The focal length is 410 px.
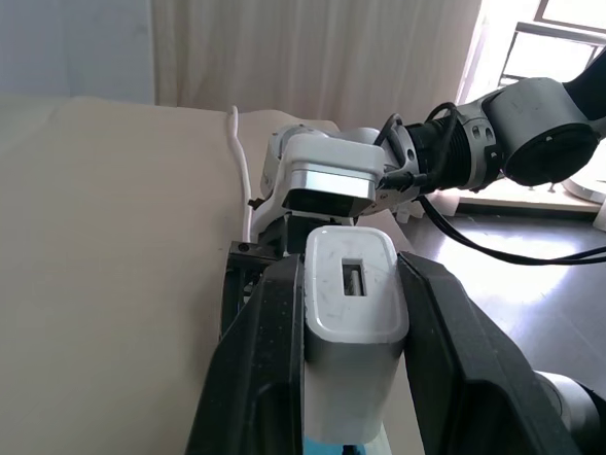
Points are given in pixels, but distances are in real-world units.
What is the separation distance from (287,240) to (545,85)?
222mm

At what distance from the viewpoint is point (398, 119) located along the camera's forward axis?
0.302 m

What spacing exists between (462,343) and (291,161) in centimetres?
12.6

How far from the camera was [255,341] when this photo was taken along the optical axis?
0.217 feet

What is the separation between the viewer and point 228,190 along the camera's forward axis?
40.6 cm

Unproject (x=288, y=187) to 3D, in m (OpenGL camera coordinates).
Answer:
(-0.006, 0.017, -0.182)

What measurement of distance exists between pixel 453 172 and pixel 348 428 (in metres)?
0.237

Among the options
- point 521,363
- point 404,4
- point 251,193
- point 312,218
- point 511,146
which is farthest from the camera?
point 404,4

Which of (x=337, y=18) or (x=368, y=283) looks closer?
(x=368, y=283)

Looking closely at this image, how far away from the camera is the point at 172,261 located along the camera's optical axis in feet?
0.980

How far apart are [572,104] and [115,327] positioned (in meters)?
0.330

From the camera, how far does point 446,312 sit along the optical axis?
7.0 cm

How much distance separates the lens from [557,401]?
341mm

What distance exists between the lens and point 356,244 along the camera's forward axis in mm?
104

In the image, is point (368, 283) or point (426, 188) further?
point (426, 188)

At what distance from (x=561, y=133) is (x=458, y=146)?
0.212 feet

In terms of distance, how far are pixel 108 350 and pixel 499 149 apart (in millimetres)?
283

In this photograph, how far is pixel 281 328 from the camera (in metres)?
0.069

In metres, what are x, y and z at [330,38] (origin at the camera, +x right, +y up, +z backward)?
(0.097, 0.662, -1.429)

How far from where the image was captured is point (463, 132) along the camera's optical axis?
0.941 ft

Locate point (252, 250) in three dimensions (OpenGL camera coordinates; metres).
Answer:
(-0.026, -0.012, -0.210)

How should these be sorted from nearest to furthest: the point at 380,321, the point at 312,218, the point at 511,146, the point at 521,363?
the point at 521,363, the point at 380,321, the point at 312,218, the point at 511,146

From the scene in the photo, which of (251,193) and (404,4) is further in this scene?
(404,4)
